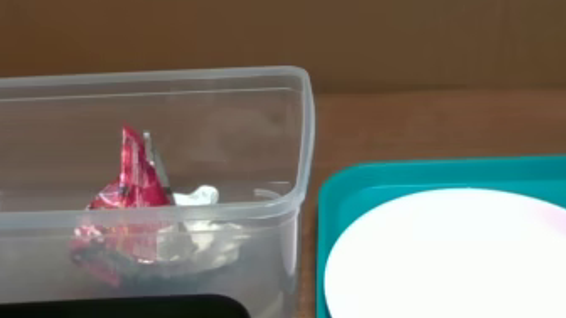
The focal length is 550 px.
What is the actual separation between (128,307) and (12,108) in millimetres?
232

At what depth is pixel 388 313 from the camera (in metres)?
0.309

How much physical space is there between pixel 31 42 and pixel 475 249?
21.55 inches

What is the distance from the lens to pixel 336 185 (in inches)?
16.59

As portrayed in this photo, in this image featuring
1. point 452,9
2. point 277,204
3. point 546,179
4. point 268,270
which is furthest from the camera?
point 452,9

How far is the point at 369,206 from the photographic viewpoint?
0.412 meters

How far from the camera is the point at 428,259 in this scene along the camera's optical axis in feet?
1.146

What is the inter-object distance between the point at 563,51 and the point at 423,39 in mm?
150

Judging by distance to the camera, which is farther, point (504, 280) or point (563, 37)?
point (563, 37)

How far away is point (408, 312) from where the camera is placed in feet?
1.023

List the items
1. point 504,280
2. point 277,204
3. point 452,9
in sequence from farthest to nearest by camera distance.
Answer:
point 452,9 → point 504,280 → point 277,204

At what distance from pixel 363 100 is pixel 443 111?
8.7cm

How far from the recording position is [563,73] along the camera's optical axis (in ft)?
1.915

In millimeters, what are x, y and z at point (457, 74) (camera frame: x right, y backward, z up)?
(193, -596, 93)

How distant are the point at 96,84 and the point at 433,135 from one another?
299 millimetres

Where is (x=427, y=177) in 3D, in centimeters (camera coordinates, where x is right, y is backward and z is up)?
(11.5, -43.3, -1.5)

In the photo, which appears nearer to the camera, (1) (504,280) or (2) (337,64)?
(1) (504,280)

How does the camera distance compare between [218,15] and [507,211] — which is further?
[218,15]

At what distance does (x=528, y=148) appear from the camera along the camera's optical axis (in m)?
0.479

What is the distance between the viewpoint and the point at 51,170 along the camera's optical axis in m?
0.461

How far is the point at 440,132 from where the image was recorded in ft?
1.696

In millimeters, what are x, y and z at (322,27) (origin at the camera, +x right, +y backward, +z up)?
(43, -587, 140)

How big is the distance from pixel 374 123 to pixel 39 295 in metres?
0.347
